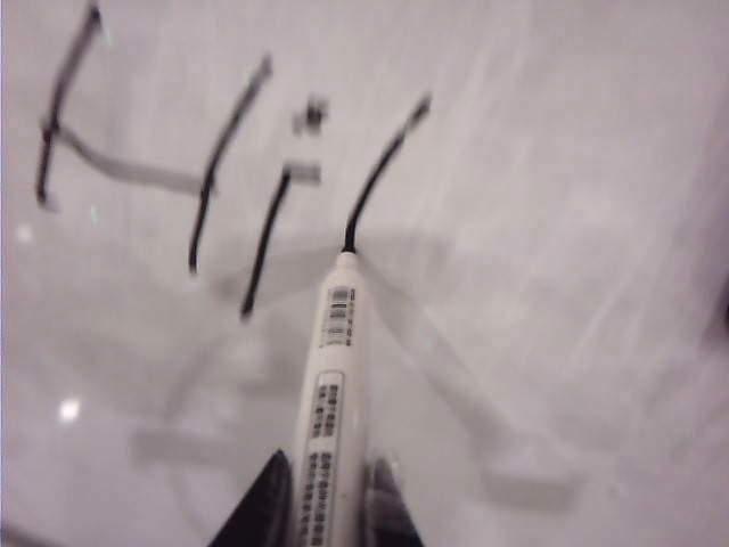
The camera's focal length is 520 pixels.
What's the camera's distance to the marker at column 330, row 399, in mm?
109
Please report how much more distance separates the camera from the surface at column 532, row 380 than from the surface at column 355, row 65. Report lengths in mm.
36
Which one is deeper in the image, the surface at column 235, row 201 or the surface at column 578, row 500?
surface at column 578, row 500
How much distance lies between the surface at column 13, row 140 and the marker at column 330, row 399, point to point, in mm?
149
